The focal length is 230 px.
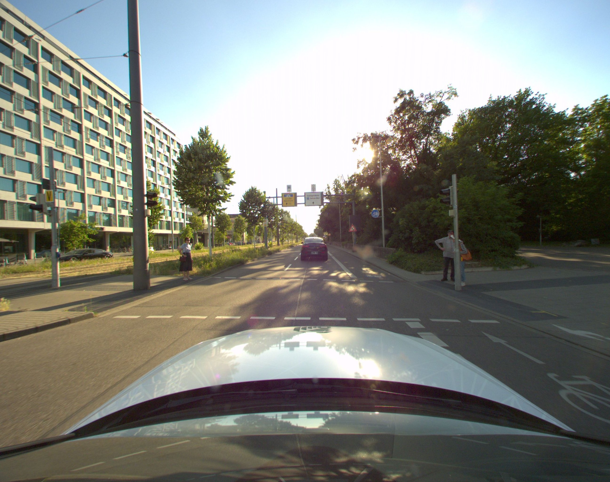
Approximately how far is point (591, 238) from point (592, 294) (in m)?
26.5

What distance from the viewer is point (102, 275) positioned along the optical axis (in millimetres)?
10456

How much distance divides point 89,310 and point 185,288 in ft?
8.54

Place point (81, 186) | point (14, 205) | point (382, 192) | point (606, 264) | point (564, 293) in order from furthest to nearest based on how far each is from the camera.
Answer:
point (81, 186) > point (14, 205) > point (382, 192) > point (606, 264) > point (564, 293)

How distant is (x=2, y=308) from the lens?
5260mm

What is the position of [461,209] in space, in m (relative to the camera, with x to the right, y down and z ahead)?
(7.02, -1.36, 10.51)

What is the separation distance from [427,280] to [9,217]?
46.4 m

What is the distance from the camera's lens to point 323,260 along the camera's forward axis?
17203mm

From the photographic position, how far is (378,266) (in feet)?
41.6

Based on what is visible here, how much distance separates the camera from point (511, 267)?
931 cm

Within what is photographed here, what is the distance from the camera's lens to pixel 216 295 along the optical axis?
6539 mm

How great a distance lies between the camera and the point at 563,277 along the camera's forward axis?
752cm

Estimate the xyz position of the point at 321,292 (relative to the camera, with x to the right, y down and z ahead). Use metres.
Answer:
(0.37, 1.56, 6.87)

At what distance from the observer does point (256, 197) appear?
2210 centimetres

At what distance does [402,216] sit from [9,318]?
14.6m

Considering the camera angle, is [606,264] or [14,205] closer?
[606,264]

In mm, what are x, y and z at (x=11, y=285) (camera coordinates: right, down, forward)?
(-10850, 1652, 8322)

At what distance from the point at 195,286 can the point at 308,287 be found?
397 centimetres

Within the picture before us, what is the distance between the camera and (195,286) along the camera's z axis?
7863mm

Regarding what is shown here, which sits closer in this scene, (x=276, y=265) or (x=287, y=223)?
(x=276, y=265)

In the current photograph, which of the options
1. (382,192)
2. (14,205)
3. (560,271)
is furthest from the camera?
(14,205)

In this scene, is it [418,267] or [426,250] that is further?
[426,250]

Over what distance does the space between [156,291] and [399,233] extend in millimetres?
11996
